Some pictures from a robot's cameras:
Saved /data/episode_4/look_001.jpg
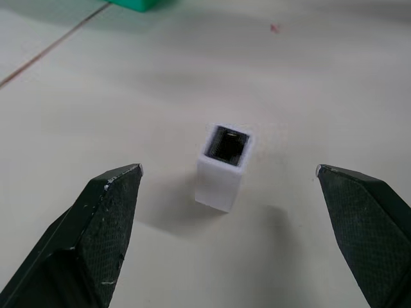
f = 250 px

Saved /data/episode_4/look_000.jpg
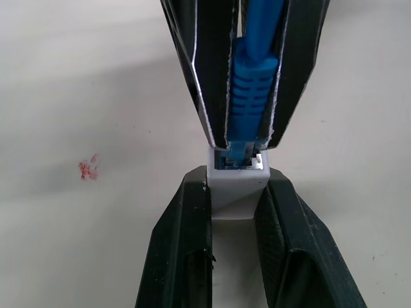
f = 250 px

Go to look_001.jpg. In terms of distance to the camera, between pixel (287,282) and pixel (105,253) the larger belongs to pixel (287,282).
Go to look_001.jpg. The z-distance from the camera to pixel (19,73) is 15.6 centimeters.
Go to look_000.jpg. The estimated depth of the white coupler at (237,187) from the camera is 7.7 centimeters.
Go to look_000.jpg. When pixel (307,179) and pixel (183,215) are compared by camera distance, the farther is pixel (307,179).
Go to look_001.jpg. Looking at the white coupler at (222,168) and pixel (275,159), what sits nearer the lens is the white coupler at (222,168).
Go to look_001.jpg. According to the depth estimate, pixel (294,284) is 9.5 centimeters from the camera.
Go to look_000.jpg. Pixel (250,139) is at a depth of 6.6 centimeters.
